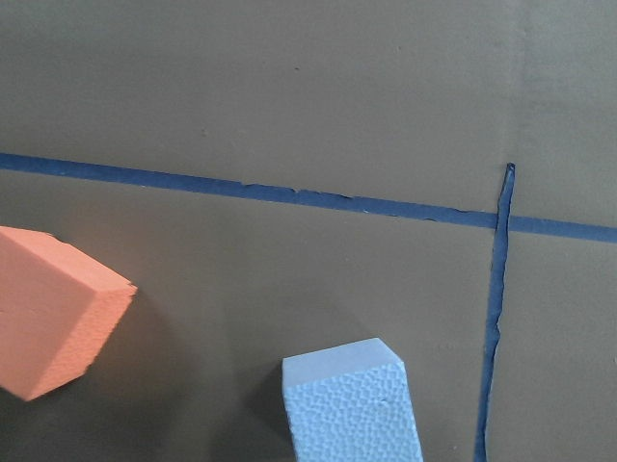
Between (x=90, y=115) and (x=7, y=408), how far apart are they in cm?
18.0

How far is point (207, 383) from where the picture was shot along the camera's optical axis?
10.47 inches

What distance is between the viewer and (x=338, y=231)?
27.5 cm

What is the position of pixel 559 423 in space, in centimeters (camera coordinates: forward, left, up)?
(27.5, -15.5, -11.7)

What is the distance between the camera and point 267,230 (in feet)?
0.89

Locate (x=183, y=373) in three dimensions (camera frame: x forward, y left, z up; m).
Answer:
(0.265, 0.074, -0.083)

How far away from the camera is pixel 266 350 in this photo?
10.57 inches

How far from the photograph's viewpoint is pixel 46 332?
0.21m

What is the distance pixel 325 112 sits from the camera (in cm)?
27.8

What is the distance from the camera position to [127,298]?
260 mm

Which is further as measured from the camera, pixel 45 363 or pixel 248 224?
pixel 248 224

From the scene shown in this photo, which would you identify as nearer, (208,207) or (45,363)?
(45,363)

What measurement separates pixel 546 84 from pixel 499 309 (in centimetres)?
14.8

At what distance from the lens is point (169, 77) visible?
274 millimetres

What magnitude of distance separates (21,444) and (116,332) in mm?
84

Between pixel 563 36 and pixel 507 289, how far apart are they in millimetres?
169

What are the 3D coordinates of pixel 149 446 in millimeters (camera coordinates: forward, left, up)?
(262, 93, -125)

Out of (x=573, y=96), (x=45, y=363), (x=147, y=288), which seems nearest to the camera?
(x=45, y=363)

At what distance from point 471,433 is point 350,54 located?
24.6 cm

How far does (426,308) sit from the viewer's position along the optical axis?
275 millimetres

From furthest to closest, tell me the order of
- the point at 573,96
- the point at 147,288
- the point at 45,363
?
the point at 573,96, the point at 147,288, the point at 45,363

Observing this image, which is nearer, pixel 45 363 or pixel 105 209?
pixel 45 363

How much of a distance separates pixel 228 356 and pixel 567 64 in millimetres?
283
